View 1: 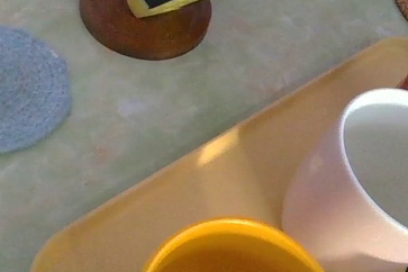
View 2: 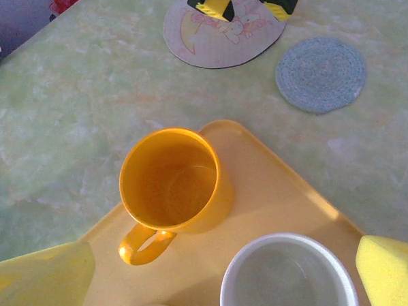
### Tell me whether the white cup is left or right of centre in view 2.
right

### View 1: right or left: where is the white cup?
right

